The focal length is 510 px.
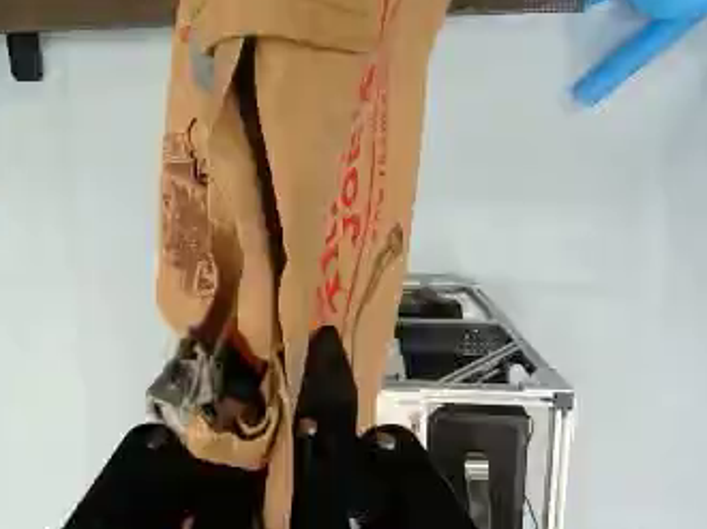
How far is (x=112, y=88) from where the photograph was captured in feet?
3.680

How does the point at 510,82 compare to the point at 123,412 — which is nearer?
the point at 510,82

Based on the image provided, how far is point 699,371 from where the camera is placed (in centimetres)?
132.0

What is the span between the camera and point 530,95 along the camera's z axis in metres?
1.157

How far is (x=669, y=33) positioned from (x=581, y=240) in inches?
17.57

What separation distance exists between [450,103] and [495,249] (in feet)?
1.144

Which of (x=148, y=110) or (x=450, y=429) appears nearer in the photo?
(x=450, y=429)

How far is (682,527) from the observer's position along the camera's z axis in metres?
1.414

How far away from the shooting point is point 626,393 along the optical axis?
4.368 ft

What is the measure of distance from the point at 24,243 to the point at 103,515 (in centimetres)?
138.7

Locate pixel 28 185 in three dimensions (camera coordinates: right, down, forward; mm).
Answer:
(-828, -199, 1185)

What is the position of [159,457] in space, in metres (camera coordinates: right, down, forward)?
(-0.046, 0.046, 0.119)

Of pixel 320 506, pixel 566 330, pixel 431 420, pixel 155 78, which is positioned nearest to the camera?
pixel 320 506

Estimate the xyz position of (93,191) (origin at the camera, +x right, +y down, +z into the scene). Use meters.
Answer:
(-0.653, -0.180, 1.193)

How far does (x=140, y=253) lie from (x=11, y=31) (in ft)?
2.579

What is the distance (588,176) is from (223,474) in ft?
4.066

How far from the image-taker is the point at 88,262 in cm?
124.1

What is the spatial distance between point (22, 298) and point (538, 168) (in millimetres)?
1329

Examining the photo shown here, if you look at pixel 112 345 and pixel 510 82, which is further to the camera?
pixel 112 345

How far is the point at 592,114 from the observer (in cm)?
117.3

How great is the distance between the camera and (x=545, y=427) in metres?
0.753

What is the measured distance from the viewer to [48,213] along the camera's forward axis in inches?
47.49

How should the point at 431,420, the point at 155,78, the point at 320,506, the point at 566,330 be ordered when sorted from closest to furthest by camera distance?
1. the point at 320,506
2. the point at 431,420
3. the point at 155,78
4. the point at 566,330
